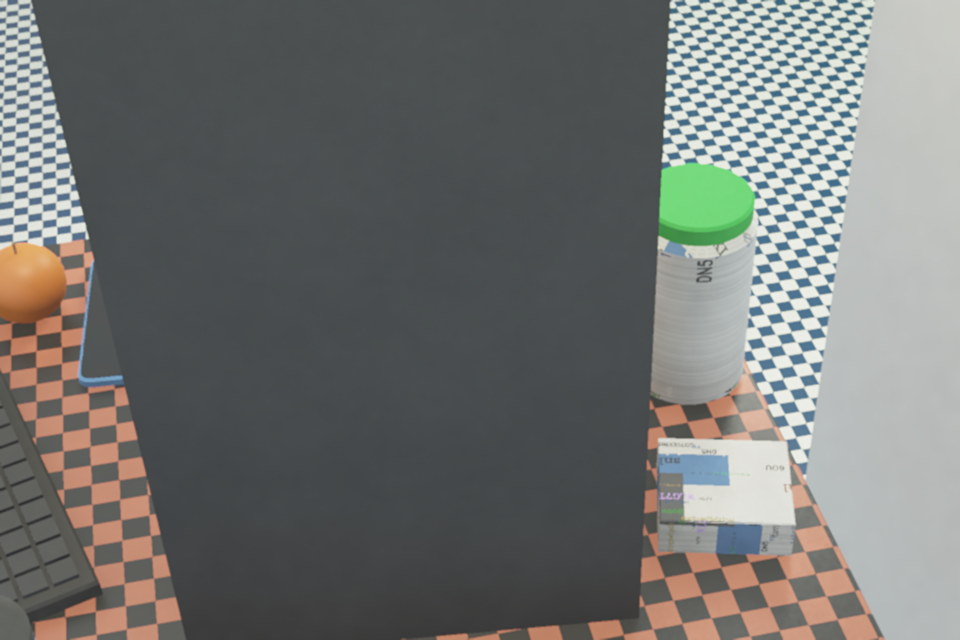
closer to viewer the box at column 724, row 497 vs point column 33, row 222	the box at column 724, row 497
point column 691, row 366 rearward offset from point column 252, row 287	11.6 inches
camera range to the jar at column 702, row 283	40.0 inches
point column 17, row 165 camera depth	105.2 inches
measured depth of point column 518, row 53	27.4 inches
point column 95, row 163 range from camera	28.1 inches
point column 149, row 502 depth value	41.0 inches
